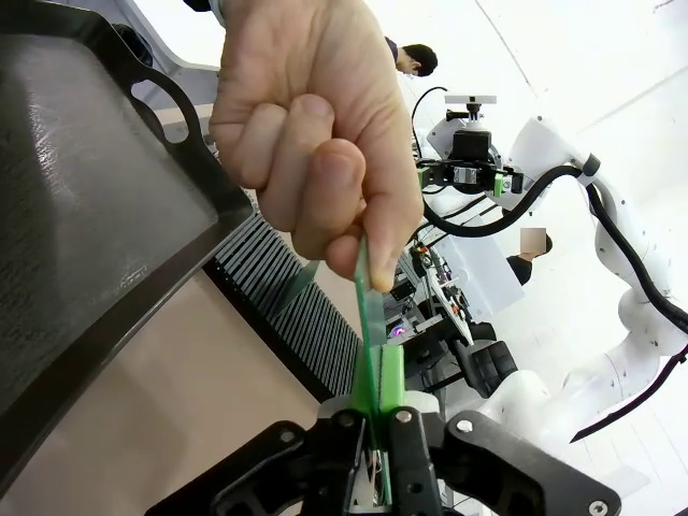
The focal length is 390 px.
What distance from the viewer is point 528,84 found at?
10.022ft

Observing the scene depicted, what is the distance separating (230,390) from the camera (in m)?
0.369

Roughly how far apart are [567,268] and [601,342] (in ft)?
2.773

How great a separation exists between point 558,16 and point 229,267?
12.593 feet

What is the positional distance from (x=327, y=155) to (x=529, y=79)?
3.732 m

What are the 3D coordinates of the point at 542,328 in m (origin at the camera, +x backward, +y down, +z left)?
(-3.384, 0.619, -1.904)

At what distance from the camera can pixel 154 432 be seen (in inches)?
10.40

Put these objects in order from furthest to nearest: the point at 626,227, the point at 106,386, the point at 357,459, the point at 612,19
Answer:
the point at 612,19 > the point at 626,227 > the point at 106,386 > the point at 357,459

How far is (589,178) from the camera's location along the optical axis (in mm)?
562

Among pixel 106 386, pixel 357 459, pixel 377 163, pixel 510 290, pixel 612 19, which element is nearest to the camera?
pixel 357 459

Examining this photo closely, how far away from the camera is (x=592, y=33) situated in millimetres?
2676

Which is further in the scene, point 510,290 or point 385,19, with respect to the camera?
point 385,19

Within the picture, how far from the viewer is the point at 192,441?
292 millimetres

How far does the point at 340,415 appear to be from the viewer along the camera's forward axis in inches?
4.71

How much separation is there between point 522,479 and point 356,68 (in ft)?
0.525

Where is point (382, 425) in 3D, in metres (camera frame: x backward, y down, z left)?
(-0.121, 0.053, -0.013)

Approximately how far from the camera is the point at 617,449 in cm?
233.1

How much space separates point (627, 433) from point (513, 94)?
312.8 cm

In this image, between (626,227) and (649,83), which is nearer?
(626,227)

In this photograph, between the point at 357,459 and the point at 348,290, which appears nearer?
the point at 357,459

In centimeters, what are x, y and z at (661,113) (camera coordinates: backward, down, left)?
(-278.6, -152.6, -322.2)

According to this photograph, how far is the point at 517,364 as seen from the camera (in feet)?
11.084

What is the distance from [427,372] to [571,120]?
2.770m
